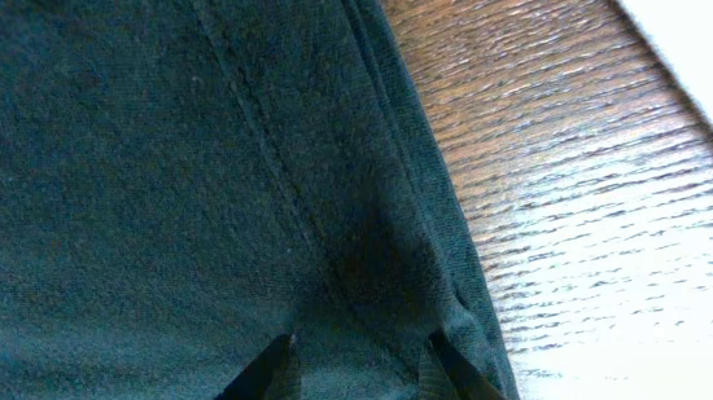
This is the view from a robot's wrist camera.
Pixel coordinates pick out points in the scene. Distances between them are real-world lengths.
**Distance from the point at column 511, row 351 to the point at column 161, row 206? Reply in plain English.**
I get 3.3 inches.

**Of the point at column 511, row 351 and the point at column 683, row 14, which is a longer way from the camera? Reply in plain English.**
The point at column 511, row 351 is the farther one.

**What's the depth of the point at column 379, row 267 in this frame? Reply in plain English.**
It's roughly 3.4 inches from the lens.

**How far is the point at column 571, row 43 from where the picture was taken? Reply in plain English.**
Around 2.8 inches.

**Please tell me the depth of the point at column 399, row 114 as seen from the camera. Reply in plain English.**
It's roughly 3.1 inches from the lens.

